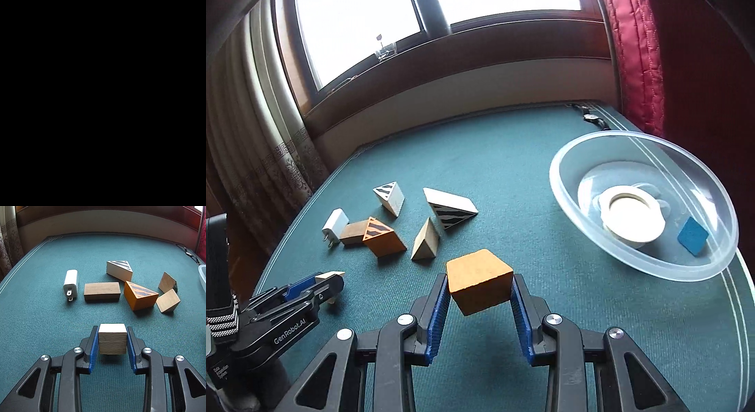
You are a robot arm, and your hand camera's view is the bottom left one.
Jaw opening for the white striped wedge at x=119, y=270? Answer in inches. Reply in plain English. From the image, the width of the white striped wedge at x=119, y=270 is estimated at 1.5 inches.
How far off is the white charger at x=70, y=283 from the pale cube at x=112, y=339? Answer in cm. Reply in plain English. Straight-line distance, the pale cube at x=112, y=339 to the white charger at x=70, y=283: 10.9 centimetres.
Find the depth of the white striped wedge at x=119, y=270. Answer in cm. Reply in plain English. The distance from the camera to the white striped wedge at x=119, y=270 is 20.9 centimetres.
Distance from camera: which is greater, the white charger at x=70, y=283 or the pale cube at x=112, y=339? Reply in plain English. Of the white charger at x=70, y=283 and the pale cube at x=112, y=339, the more remote from the camera is the white charger.
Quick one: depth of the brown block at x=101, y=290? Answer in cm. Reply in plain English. The range from the camera to the brown block at x=101, y=290 is 18.1 centimetres.
